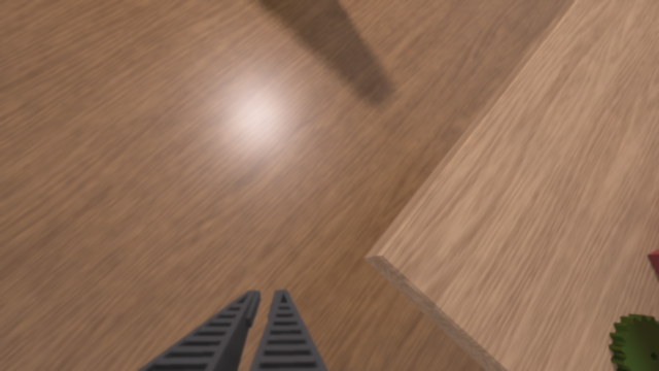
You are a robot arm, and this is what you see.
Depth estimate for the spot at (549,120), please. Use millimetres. 263
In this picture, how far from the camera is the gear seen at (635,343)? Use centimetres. 21.3
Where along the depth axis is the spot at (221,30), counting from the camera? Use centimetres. 117.4
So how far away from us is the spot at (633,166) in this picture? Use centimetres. 26.8
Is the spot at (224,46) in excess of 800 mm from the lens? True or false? True
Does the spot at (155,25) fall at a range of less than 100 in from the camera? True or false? True
